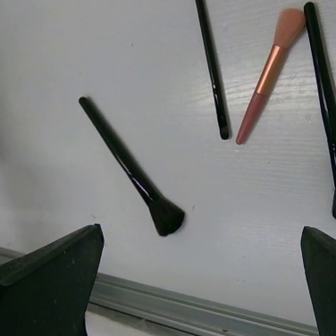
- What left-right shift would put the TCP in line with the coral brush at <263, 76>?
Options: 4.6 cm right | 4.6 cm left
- 4.6 cm right
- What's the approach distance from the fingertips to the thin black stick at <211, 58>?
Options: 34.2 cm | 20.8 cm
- 20.8 cm
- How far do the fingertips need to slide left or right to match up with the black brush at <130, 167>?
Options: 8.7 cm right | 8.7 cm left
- 8.7 cm left
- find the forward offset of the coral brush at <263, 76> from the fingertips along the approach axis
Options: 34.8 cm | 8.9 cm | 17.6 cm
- 17.6 cm
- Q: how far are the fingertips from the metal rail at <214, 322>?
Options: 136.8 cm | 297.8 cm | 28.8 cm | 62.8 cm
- 28.8 cm
